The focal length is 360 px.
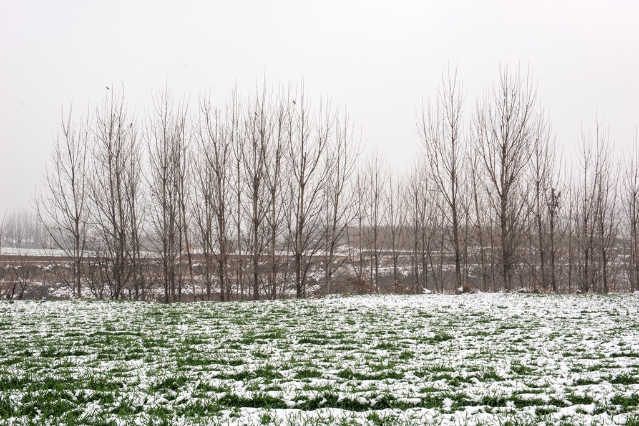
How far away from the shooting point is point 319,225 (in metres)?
17.7

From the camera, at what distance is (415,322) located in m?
8.80

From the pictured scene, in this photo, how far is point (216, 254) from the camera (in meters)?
17.2

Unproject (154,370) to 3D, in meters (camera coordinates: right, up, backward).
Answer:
(-2.01, -1.92, -4.36)

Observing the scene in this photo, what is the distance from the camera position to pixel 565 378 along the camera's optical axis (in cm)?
405

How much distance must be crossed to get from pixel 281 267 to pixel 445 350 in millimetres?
13938

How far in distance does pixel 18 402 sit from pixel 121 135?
18.0m

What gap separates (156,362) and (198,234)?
1557 centimetres

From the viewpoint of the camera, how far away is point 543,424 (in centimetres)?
269

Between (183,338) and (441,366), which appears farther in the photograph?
(183,338)

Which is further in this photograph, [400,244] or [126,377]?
[400,244]

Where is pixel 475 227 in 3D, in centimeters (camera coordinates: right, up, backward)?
(1012, -97, -2330)

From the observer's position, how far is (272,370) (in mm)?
4352

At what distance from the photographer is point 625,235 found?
2444 centimetres

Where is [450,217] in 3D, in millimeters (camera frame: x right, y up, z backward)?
(9085, -302, -24781)

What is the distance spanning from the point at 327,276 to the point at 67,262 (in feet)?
63.3

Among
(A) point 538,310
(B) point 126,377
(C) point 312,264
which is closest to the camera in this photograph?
(B) point 126,377

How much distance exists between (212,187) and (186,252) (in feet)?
16.7

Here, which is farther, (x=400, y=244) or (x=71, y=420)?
(x=400, y=244)

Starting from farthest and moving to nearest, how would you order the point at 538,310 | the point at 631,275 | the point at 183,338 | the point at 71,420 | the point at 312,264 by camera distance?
the point at 631,275 → the point at 312,264 → the point at 538,310 → the point at 183,338 → the point at 71,420

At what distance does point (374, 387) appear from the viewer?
3.65 m

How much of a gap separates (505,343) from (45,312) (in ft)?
37.5

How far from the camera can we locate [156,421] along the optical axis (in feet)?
9.13
